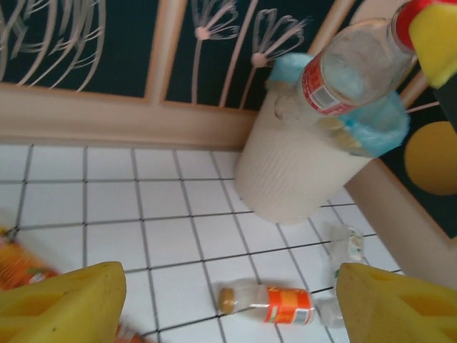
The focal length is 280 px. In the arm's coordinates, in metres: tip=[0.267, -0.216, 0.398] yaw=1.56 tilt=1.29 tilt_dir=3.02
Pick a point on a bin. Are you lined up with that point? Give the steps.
Bin: pixel (300, 157)
Going straight down, the gripper lands: below the image
Error right in the image ≈ 0.208 m
Error up in the image ≈ 0.347 m
Image right, in the arm's axes = (cos(yaw), sin(yaw)) = (cos(1.56), sin(1.56)) = (0.011, 1.000)
Image up, in the arm's axes = (-sin(yaw), cos(yaw)) = (-1.000, 0.011)
Move = error right × image right + error up × image up = 0.208 × (0.011, 1.000) + 0.347 × (-1.000, 0.011) = (-0.345, 0.212) m
Target = tip + move = (0.267, -0.216) + (-0.345, 0.212) = (-0.078, -0.004) m
Length of the move = √((-0.345)² + 0.212²) = 0.405 m
Lined up (within 0.02 m)? 0.405 ≥ 0.02, so no
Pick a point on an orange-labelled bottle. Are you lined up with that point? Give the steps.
Orange-labelled bottle: pixel (274, 304)
Going straight down, the gripper lands: below the image
Error right in the image ≈ 0.202 m
Error up in the image ≈ 0.140 m
Image right, in the arm's axes = (cos(yaw), sin(yaw)) = (cos(1.56), sin(1.56)) = (0.011, 1.000)
Image up, in the arm's axes = (-sin(yaw), cos(yaw)) = (-1.000, 0.011)
Move = error right × image right + error up × image up = 0.202 × (0.011, 1.000) + 0.140 × (-1.000, 0.011) = (-0.138, 0.204) m
Target = tip + move = (0.267, -0.216) + (-0.138, 0.204) = (0.129, -0.012) m
Length of the move = √((-0.138)² + 0.204²) = 0.246 m
Lined up (within 0.02 m)? 0.246 ≥ 0.02, so no
